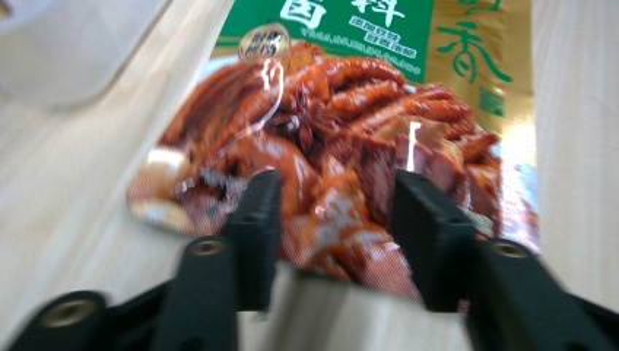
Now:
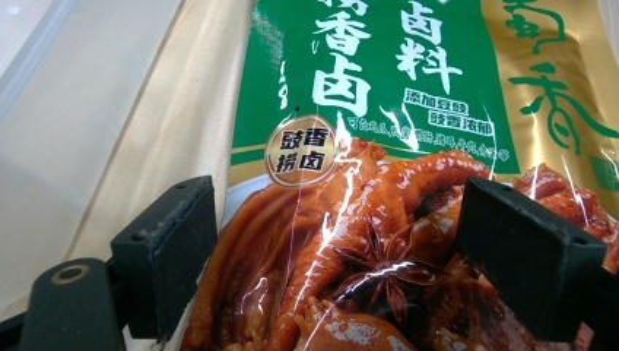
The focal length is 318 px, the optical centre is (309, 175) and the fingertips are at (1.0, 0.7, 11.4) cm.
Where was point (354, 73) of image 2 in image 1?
[315, 2]
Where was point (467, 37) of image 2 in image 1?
out of view
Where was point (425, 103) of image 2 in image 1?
[366, 27]
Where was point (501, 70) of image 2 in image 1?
[433, 20]
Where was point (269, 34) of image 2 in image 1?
out of view
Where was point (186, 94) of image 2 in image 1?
[202, 7]
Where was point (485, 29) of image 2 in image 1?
out of view
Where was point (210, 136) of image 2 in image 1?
[212, 35]
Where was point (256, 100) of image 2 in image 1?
[242, 10]
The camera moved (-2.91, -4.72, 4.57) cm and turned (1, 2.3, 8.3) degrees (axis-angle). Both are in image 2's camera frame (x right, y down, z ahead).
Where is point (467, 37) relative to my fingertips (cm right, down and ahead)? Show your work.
Match in image 1: out of view, so can't triangulate
Depth by eye ~ 13.8 cm
Right of the camera = (x - centre x) * depth / focal length = (467 - 309) * 13.8 / 318 = 6.9 cm
Down from the camera = (y - centre y) * depth / focal length = (37 - 175) * 13.8 / 318 = -6.0 cm
From the fingertips = (right, down, depth) - fingertips = (6.9, -6.0, 13.8) - (1.0, 0.7, 11.4) = (5.9, -6.7, 2.4) cm
Between the fingers? no
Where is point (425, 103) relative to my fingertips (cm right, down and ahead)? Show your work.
Match in image 1: (366, 27)
Lens distortion: small
Corrected for the turn = (366, 27) rotated by (-1, -2.3, -8.3) degrees = (331, 29)
Disparity in x = 331 - 425 = -94 px
Pixels from centre = 331 - 309 = 22 px
Depth = (focal length * move right - pixels from centre * move ahead) / disparity = (318 * (-2.91) - 22 * 4.57) / (-94) = (-925.38 - 100.54) / (-94) = -1025.92 / (-94) = 10.9 cm
Right of the camera = (x - centre x) * depth / focal length = (425 - 309) * 10.9 / 318 = 4.0 cm
Down from the camera = (y - centre y) * depth / focal length = (103 - 175) * 10.9 / 318 = -2.5 cm
From the fingertips = (right, down, depth) - fingertips = (4.0, -2.5, 10.9) - (1.0, 0.7, 11.4) = (3.0, -3.2, -0.5) cm
Between the fingers? no
